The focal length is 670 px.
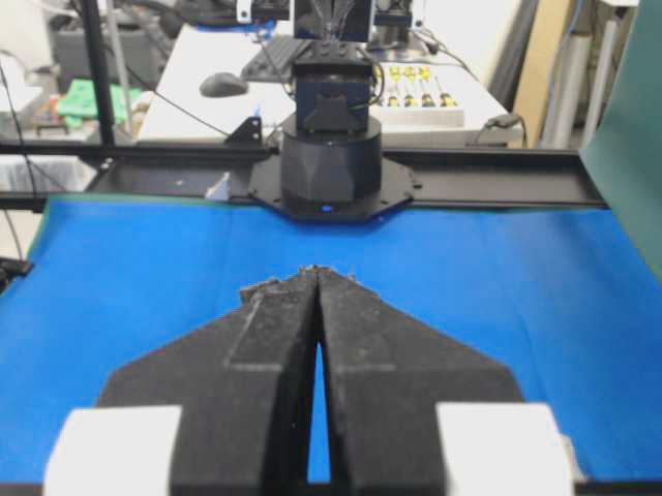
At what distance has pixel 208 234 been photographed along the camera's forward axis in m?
0.773

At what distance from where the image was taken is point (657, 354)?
59.0 centimetres

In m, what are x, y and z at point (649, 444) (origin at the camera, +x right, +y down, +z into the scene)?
(0.240, 0.140, 0.501)

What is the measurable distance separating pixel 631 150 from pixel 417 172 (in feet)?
0.902

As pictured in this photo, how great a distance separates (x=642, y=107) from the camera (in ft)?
2.423

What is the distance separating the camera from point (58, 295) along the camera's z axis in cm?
66.7

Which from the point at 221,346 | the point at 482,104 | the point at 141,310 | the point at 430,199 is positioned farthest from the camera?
the point at 482,104

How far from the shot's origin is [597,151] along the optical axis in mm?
852

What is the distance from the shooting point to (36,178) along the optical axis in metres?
0.964

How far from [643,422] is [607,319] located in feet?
0.443

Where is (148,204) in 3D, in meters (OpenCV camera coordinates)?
(-0.222, -0.067, 0.837)

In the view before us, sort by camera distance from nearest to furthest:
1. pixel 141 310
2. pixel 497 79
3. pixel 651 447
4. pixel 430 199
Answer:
pixel 651 447, pixel 141 310, pixel 430 199, pixel 497 79

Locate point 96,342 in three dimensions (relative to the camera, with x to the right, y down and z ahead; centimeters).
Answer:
(-20.6, 7.6, 60.2)

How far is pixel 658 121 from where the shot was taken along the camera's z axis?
0.706m

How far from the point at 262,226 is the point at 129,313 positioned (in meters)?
0.205

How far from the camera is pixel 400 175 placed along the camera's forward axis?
34.73 inches

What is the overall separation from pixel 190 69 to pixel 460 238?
109.7cm

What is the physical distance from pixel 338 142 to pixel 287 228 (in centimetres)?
11.7

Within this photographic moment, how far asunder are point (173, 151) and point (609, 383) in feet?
2.221

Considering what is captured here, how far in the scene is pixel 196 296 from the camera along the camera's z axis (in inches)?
26.19

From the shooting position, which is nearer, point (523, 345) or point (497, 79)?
point (523, 345)

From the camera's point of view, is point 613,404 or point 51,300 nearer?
point 613,404

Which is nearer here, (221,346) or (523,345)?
(221,346)
